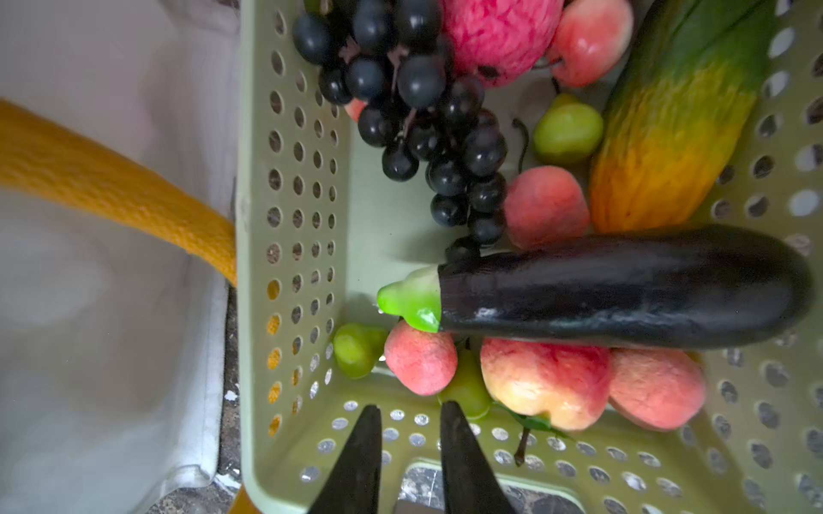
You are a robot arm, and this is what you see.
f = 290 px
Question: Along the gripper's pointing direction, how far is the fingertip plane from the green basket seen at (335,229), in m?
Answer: ~0.100 m.

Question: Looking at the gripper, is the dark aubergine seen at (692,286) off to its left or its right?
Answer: Right.

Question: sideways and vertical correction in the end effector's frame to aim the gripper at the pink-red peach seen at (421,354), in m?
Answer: 0.007 m to the right / 0.022 m down.

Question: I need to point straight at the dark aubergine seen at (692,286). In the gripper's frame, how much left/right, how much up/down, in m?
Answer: 0.098 m to the right / 0.034 m up.

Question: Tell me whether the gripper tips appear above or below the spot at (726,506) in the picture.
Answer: Above.

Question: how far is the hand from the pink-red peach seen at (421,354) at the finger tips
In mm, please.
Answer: ~53 mm.

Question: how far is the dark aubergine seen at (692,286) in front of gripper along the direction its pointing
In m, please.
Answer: ~0.021 m.

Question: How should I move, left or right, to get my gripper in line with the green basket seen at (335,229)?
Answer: Left.

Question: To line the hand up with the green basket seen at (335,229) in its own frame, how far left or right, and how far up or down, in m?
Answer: 0.043 m to the left / 0.022 m up.

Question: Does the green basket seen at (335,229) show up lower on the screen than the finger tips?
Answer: No.

